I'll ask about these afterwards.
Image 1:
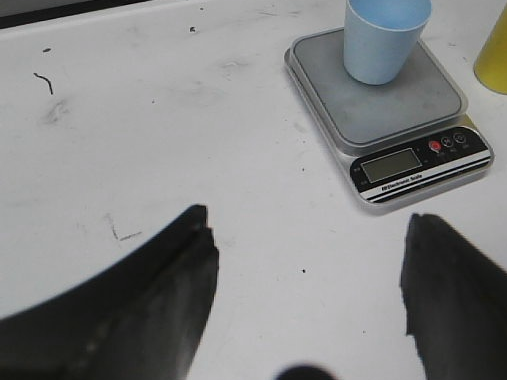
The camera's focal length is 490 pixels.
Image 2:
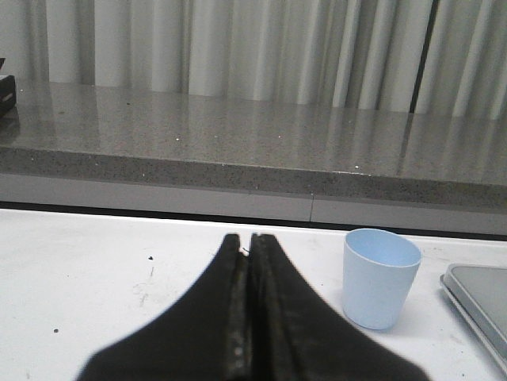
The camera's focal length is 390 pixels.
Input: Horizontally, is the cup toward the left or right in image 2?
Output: right
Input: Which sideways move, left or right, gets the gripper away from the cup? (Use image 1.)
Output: left
